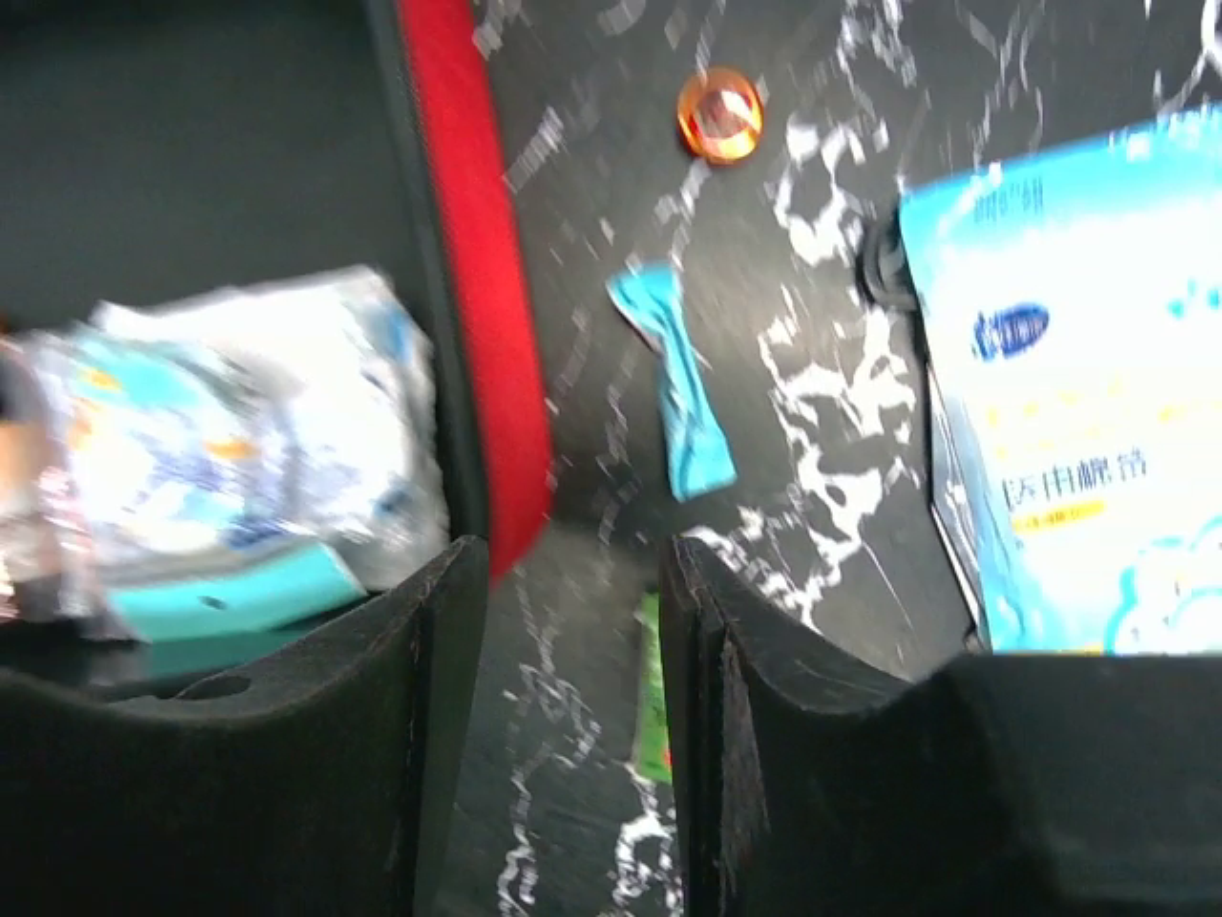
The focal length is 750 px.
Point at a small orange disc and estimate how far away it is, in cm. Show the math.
Pixel: (718, 100)
Edge pixels: (720, 67), (720, 163)
Span in the image = 163 − 67 = 96 px
Real span ≈ 3.1 cm
Depth = focal length × real span ÷ span in the image = 750 × 3.1 ÷ 96 = 24.2 cm
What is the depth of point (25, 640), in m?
0.226
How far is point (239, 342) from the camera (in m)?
0.217
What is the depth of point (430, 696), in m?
0.100
